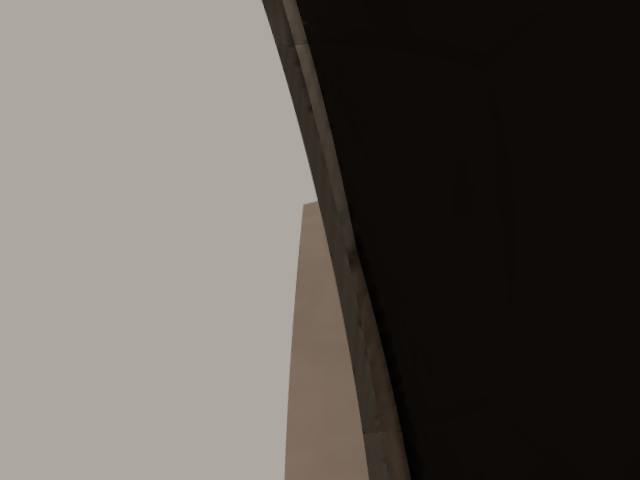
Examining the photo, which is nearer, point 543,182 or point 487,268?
point 543,182

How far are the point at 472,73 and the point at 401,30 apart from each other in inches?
3.05

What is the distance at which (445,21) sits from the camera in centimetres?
7.0

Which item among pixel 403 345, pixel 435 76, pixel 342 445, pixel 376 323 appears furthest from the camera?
pixel 376 323

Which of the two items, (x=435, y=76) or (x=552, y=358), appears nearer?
(x=552, y=358)

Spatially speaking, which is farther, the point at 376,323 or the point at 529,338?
the point at 376,323

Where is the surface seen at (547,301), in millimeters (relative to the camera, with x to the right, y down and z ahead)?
(82, 22, 61)

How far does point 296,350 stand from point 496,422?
1106 mm

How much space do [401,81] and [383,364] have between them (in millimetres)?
1018

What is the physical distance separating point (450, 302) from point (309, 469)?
86.6 centimetres

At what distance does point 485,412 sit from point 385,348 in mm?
799

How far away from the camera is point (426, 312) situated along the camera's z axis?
0.235 m

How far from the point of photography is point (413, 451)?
41.6 cm

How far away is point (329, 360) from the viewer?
39.63 inches

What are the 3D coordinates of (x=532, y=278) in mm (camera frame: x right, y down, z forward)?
(81, 15, 70)

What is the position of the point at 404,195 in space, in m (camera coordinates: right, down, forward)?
(0.084, -0.044, 0.235)

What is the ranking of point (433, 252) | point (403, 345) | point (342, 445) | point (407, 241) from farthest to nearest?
point (342, 445)
point (403, 345)
point (407, 241)
point (433, 252)

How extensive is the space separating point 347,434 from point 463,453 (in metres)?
0.755

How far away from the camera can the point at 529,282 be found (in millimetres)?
72

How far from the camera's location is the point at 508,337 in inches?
3.48

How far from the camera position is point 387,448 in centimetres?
61.2

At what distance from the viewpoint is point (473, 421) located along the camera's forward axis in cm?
12.3

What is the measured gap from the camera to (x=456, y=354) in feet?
0.523
